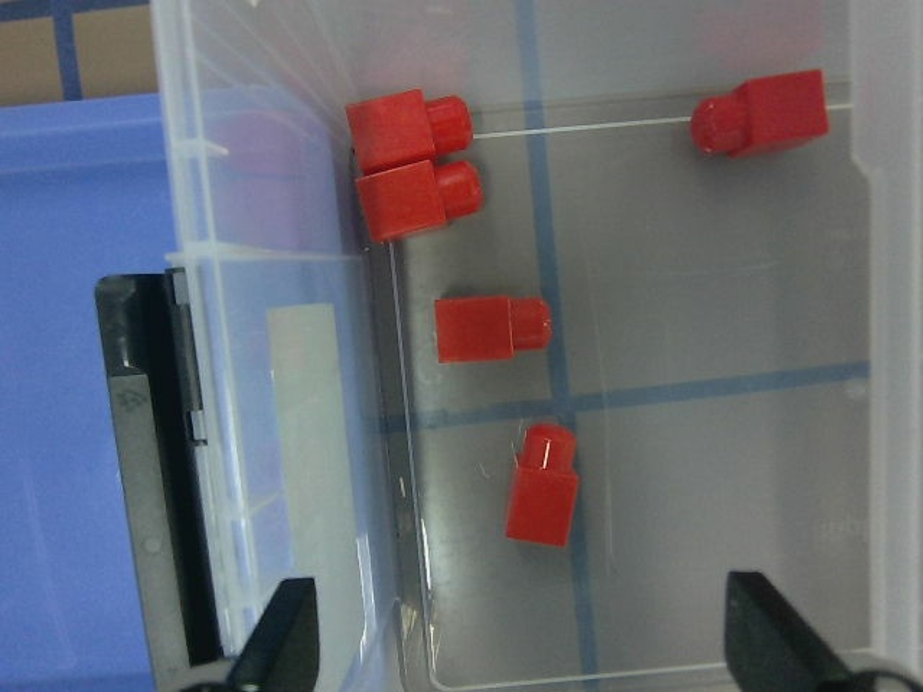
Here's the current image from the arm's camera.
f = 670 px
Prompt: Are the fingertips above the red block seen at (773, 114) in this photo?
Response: No.

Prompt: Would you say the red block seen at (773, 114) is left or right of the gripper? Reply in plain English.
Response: The answer is right.

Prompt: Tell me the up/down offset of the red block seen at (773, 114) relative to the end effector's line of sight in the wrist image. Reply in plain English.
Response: A correction of 0.150 m up.

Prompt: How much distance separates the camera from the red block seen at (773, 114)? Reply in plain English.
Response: It's 0.319 m away.

